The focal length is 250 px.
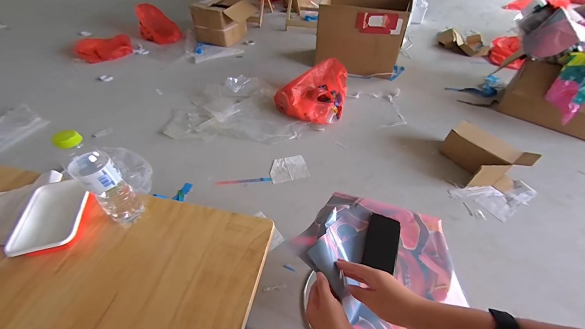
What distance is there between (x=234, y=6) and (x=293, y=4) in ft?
2.803

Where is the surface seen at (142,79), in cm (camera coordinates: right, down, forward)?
(-108.2, -61.4, 178.4)

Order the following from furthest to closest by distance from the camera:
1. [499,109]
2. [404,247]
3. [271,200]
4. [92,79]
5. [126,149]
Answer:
[92,79] > [499,109] > [126,149] > [271,200] > [404,247]

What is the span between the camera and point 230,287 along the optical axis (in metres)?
0.448

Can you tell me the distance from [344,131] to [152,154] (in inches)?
42.93

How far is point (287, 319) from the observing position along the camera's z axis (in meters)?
0.868

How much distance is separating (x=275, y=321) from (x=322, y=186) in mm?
591

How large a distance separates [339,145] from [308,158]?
0.684 feet

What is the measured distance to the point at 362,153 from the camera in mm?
1383

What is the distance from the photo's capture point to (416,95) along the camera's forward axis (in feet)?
5.585

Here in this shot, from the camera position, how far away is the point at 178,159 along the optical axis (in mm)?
1337

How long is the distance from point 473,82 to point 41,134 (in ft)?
9.196

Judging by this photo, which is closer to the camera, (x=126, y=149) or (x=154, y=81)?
(x=126, y=149)

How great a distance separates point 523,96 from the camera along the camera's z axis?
144.8 centimetres

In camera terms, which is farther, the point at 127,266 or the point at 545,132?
the point at 545,132

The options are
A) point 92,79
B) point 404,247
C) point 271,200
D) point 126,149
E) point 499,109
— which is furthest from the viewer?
point 92,79

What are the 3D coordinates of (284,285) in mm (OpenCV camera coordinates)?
(-30, 458, 939)

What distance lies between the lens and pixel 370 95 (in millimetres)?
1723

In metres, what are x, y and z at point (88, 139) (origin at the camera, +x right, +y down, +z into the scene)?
(-1.143, -0.139, 1.386)

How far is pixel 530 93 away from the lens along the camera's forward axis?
55.59 inches

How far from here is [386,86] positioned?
1.713m

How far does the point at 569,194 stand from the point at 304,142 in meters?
1.303

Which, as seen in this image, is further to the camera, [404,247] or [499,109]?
[499,109]
